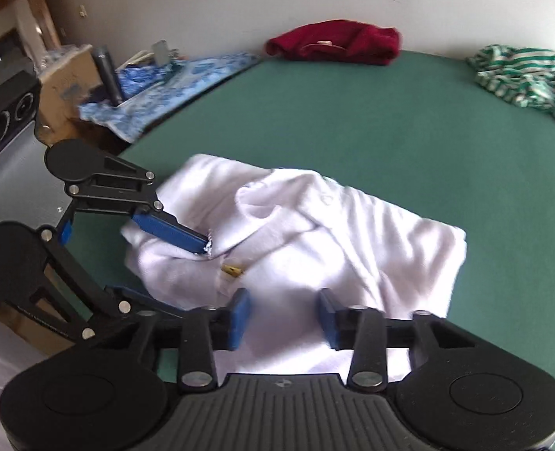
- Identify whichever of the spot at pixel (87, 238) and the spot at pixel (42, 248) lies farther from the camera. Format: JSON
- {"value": "spot at pixel (87, 238)"}
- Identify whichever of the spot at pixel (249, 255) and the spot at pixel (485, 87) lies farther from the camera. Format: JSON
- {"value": "spot at pixel (485, 87)"}
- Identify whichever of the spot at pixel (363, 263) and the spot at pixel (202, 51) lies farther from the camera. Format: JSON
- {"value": "spot at pixel (202, 51)"}
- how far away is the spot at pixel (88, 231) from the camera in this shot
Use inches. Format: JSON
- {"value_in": 13.5}
